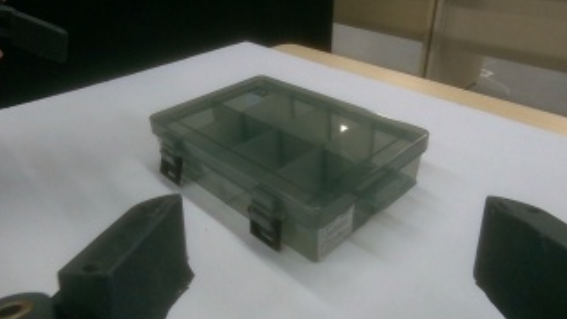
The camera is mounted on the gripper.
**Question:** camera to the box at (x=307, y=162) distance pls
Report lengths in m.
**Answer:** 0.276 meters.

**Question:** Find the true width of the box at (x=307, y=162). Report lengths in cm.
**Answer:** 20.9 centimeters.

